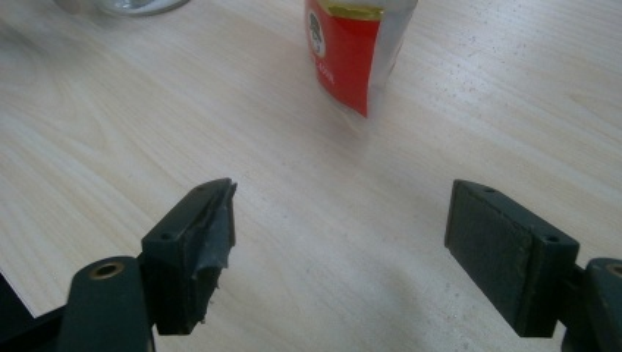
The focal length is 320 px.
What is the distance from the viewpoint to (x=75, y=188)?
5.84 inches

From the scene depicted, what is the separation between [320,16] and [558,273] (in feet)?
0.417

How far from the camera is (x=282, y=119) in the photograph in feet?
0.578

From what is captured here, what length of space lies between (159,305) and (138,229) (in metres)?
0.084

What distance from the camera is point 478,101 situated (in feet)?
0.605

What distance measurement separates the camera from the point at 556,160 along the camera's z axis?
0.538 feet

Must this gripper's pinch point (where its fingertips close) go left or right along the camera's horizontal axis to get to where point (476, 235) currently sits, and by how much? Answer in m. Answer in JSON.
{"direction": "right", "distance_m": 0.037}

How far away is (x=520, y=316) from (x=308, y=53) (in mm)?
180

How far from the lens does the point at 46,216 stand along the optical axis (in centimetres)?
14.1

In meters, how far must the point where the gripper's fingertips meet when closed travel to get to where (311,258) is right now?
0.037

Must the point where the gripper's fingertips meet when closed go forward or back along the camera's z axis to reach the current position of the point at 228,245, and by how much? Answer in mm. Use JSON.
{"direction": "back", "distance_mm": 20}

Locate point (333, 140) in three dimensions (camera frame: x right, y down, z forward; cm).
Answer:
(1.3, -2.0, 16.9)

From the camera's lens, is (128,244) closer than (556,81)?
Yes

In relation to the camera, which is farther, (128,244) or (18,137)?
(18,137)

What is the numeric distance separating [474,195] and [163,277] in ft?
0.266

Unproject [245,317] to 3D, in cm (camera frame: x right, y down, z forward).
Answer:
(-2.5, 5.4, 12.3)

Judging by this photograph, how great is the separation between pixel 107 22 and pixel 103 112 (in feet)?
0.296

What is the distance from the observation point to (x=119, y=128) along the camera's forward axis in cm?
16.8

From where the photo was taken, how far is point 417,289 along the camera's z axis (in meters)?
0.130

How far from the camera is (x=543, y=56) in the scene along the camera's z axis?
0.671 ft

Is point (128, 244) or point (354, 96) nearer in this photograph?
point (128, 244)

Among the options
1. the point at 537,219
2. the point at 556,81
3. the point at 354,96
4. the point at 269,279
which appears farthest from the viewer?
the point at 556,81

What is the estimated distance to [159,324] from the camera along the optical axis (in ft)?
0.227

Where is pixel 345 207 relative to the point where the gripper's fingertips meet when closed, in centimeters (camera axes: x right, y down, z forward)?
(0.8, 0.6, 3.7)

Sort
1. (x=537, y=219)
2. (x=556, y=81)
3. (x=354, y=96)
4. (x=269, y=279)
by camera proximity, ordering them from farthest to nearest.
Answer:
(x=556, y=81) → (x=354, y=96) → (x=269, y=279) → (x=537, y=219)

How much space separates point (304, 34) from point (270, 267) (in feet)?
0.515

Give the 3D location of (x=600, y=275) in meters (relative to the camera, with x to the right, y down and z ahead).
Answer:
(0.057, 0.019, 0.062)
